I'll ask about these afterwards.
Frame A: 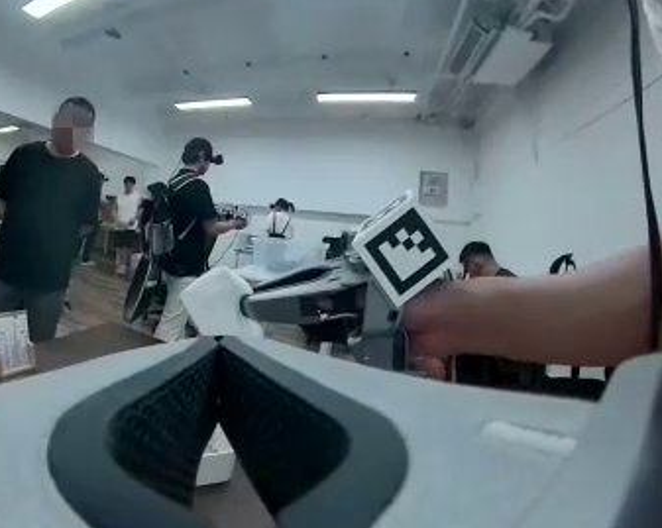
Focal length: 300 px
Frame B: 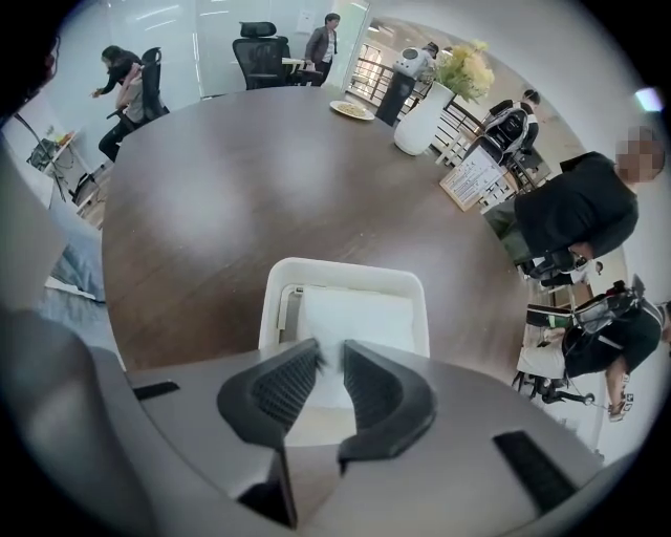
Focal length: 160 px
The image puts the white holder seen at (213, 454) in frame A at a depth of 0.41 metres.
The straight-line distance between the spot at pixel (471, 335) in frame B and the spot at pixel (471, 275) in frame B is 0.12 metres.
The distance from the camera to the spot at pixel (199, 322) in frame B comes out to 0.13 metres.
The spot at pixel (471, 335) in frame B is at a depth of 0.21 metres.
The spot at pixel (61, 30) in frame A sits 1.88 metres from the camera.
